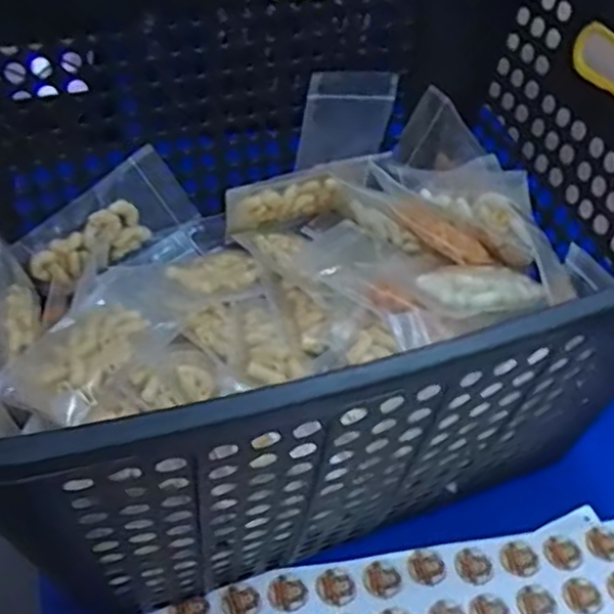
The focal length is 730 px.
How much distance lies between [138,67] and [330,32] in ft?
0.595

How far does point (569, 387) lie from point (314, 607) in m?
0.267

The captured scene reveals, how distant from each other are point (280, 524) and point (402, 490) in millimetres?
93

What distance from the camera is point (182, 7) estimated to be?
0.662 meters

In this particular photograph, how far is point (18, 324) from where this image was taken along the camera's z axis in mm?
602

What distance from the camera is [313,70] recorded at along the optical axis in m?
0.695

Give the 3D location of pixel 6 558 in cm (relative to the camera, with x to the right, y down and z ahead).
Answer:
(-53.3, 44.6, 128.8)

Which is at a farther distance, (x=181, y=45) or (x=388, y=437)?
(x=181, y=45)

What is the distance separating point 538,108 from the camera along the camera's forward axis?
2.200 feet

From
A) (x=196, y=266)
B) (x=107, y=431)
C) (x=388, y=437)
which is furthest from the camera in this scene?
(x=196, y=266)

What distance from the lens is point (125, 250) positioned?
724 millimetres

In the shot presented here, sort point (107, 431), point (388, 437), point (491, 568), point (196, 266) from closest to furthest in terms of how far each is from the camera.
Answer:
point (107, 431)
point (388, 437)
point (491, 568)
point (196, 266)

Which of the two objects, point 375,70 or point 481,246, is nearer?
point 481,246

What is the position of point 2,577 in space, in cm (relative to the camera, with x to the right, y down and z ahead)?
(-54.0, 48.0, 128.6)

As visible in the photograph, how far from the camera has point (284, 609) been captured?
0.570m

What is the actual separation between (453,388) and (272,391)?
116 millimetres

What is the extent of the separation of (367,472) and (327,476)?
0.104ft

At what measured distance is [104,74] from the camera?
64.6 cm

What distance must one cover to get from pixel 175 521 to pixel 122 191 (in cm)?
38.5

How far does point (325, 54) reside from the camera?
2.283 ft

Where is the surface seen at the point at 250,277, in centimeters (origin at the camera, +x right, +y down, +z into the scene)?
(-5.4, -2.7, 69.7)

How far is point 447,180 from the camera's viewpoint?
720mm

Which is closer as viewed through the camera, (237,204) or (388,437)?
(388,437)
